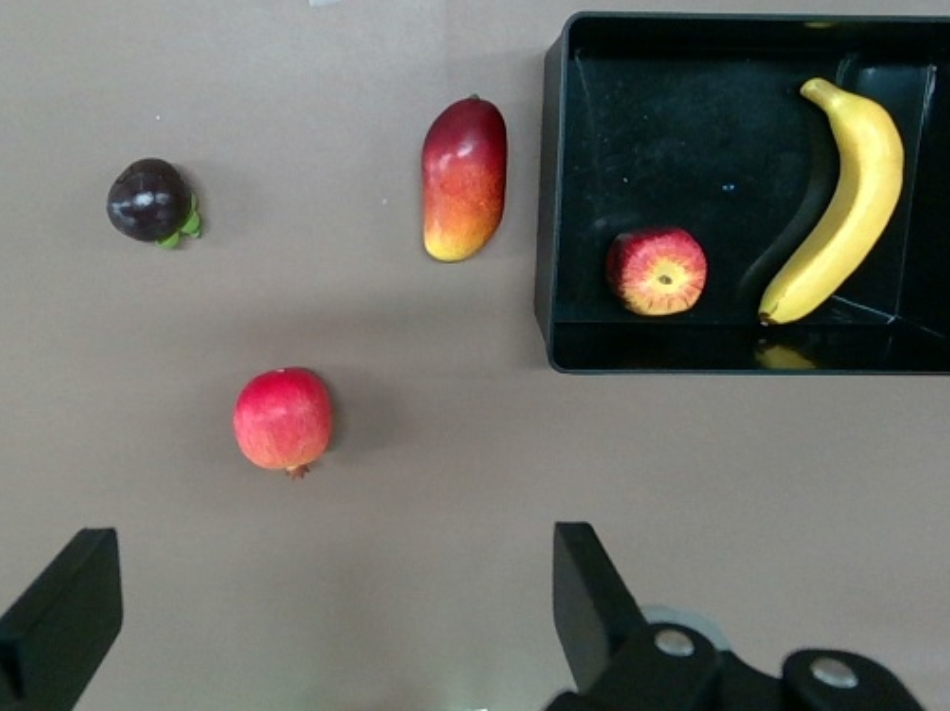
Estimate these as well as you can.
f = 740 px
If this photo were printed on clear film and viewed from the back, would the apple located at 657,264 be on the right or left of the banana located at 856,218?

right

If I flick the banana located at 856,218 sideways toward whichever left-or-right border of the image is farthest, does it go left or right?

left

Looking at this photo's reflection in a mirror, which side of the picture is the dark purple fruit located at 150,200 on, right or left?

right

